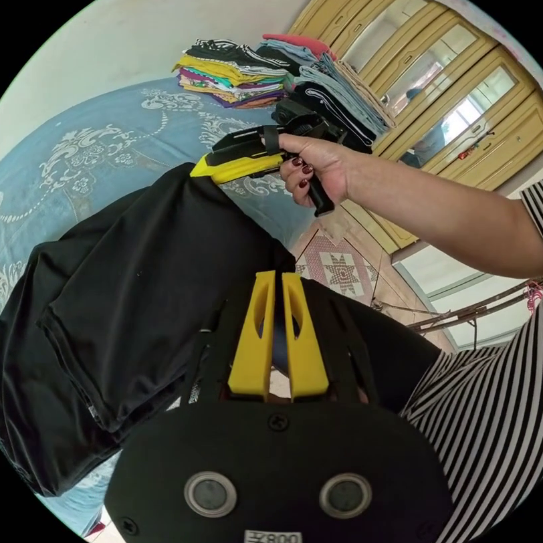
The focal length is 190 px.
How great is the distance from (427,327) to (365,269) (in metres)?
0.635

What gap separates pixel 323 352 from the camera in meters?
0.071

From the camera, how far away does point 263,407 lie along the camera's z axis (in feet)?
0.160

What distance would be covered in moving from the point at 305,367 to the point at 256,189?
15.29 inches

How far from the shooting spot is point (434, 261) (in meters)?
1.246

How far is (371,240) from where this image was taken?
154.0 centimetres

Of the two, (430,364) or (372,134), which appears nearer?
(430,364)

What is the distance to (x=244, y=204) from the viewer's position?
35.5 centimetres

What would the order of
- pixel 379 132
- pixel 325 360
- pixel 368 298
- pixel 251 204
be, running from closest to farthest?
pixel 325 360 < pixel 251 204 < pixel 379 132 < pixel 368 298

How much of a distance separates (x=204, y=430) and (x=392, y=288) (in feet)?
5.735

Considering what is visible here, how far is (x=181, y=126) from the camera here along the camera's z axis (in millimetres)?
401

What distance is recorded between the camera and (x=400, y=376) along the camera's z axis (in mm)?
179

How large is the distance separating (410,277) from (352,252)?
0.771 m

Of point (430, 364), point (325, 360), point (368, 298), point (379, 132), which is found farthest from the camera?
point (368, 298)

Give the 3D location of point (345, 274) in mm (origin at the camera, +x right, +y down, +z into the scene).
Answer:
(494, 17, 1195)

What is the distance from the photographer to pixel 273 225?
14.04 inches

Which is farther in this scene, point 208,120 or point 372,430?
point 208,120

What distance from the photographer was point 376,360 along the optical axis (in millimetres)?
194

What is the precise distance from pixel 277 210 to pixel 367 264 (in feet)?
4.058

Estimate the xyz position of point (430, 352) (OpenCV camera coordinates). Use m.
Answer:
(0.230, 0.114, 0.194)

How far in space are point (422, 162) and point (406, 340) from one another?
1.462 meters

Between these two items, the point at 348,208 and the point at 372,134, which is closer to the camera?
the point at 372,134

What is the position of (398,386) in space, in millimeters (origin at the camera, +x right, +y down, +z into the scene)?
(159, 143, 175)
